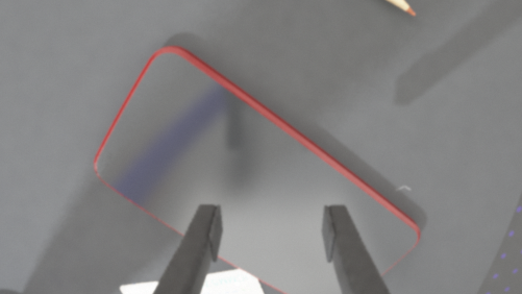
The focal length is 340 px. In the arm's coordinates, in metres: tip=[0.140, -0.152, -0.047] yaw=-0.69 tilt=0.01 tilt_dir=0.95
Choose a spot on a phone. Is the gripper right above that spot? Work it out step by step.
Phone: at (246, 171)
Where the gripper would land: (272, 171)
Offset right in the image ≈ -0.011 m
Offset up in the image ≈ 0.000 m
Image right, in the arm's axes = (cos(yaw), sin(yaw)) = (cos(-0.69), sin(-0.69)) = (0.771, -0.637)
Image up, in the arm's axes = (-sin(yaw), cos(yaw)) = (0.637, 0.771)
Move = offset right · image right + offset up · image up = -0.011 · (0.771, -0.637) + 0.000 · (0.637, 0.771) = (-0.008, 0.007) m
New position = tip + move = (0.140, -0.152) + (-0.008, 0.007) = (0.132, -0.145) m
Length of the move = √((-0.008)² + 0.007²) = 0.011 m
Lined up (within 0.02 m)? 0.011 < 0.02, so yes
